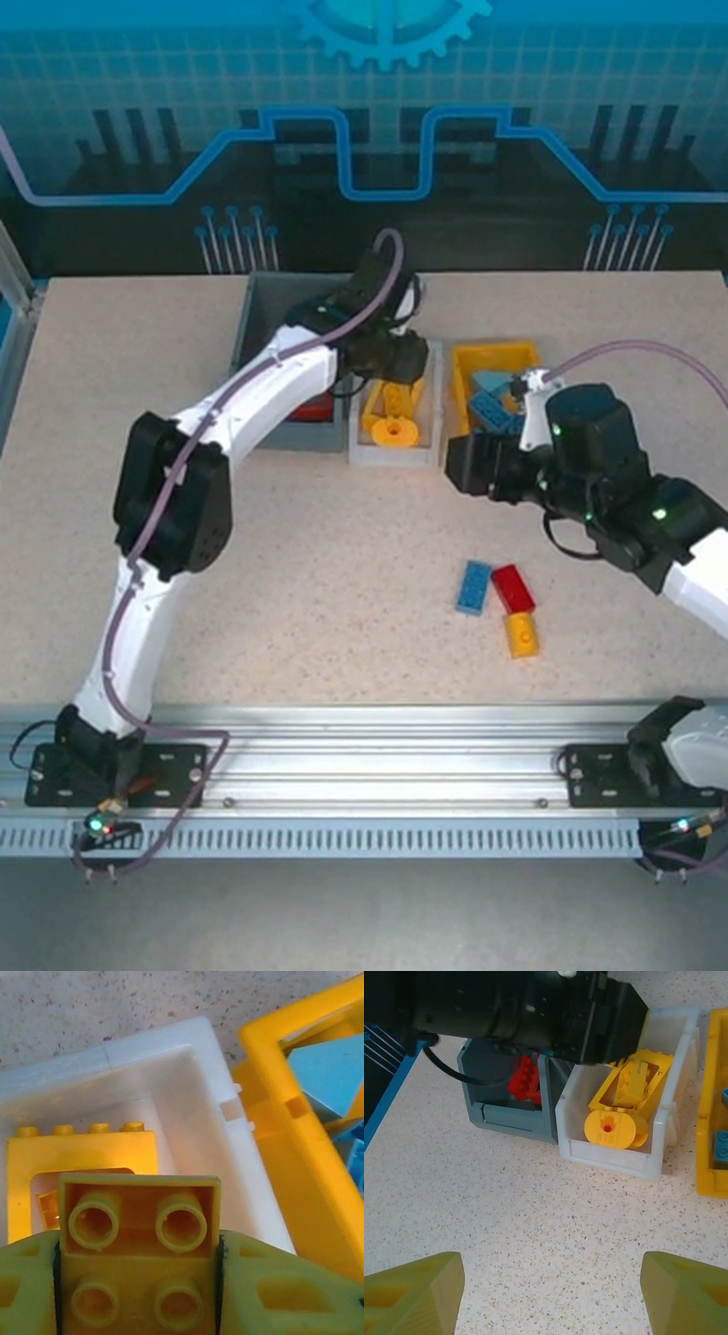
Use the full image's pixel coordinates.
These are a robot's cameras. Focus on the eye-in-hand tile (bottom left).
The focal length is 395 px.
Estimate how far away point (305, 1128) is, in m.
0.137
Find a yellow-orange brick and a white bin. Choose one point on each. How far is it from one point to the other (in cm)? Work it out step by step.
Yellow-orange brick: pixel (140, 1216), depth ≈ 7.7 cm
White bin: pixel (48, 1084), depth ≈ 13.0 cm
Gap in the image plane ≈ 4.1 cm
Depth gap = 13.0 - 7.7 = 5.3 cm
Total distance = √(gap in the image plane² + depth gap²) = √(4.1² + 5.3²) = 6.7 cm
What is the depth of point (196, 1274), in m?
0.075
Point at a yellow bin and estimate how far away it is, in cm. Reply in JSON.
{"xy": [295, 1120], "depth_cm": 13.7}
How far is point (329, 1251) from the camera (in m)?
0.148
